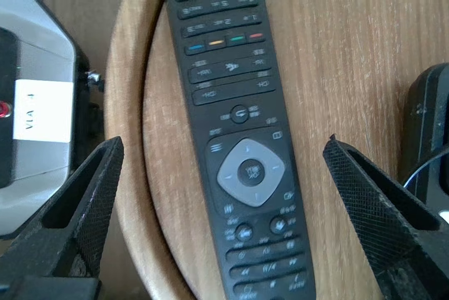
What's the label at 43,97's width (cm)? 9.9 centimeters or so.
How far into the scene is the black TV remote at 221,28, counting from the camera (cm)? About 15.2 centimeters from the camera.
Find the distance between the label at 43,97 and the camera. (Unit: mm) The label at 43,97 sits about 462 millimeters away.
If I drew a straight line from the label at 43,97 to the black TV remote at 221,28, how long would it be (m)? approx 0.419 meters
